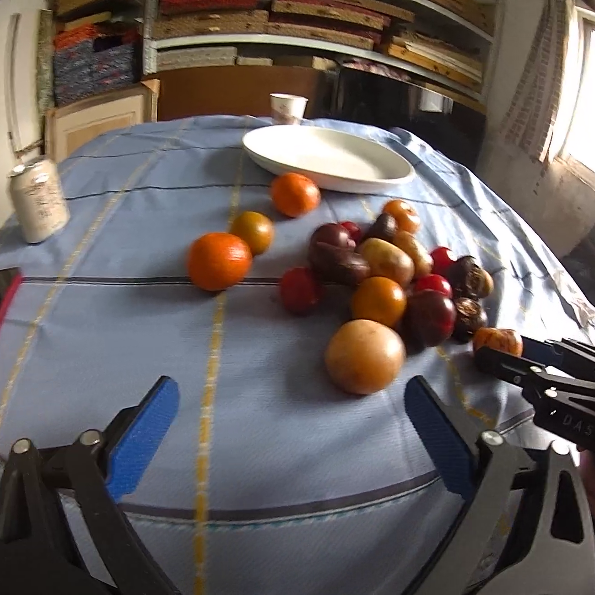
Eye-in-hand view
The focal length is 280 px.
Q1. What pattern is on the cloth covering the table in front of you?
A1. Dark and yellow lines

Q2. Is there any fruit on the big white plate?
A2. No, it's empty

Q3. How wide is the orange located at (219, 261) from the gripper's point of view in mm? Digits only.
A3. 48

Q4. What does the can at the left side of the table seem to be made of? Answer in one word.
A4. Metal

